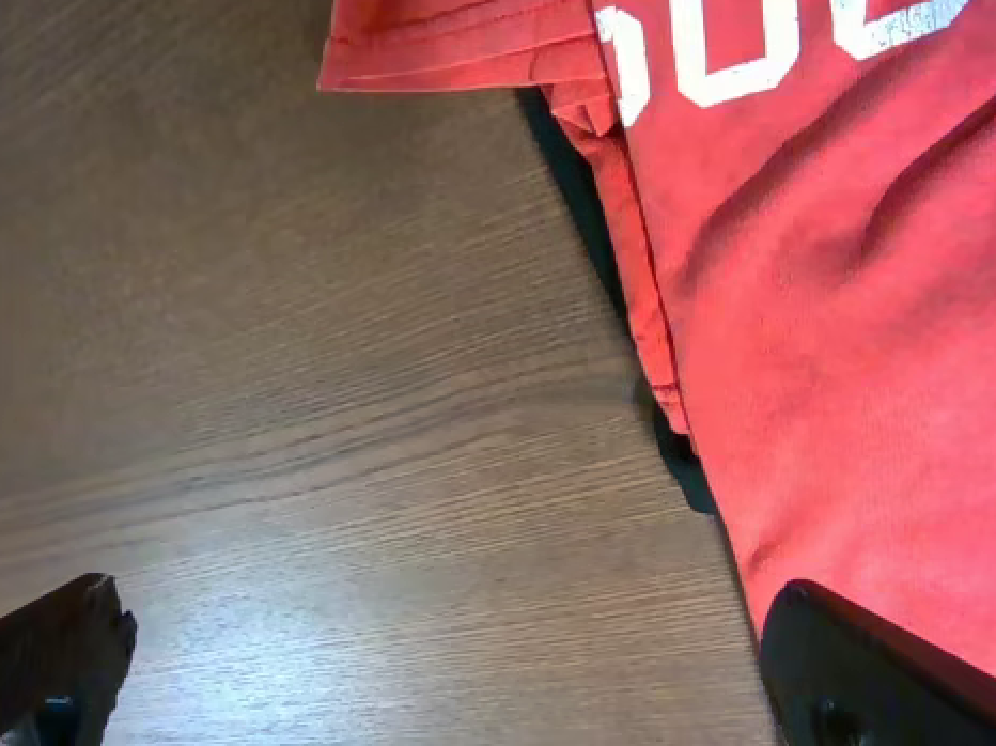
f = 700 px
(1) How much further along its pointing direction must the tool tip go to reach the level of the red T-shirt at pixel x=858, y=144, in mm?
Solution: 100 mm in the pointing direction.
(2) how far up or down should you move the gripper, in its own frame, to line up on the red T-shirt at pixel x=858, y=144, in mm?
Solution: Go 50 mm up.
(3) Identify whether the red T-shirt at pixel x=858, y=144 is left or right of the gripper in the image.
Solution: Right, no doubt.
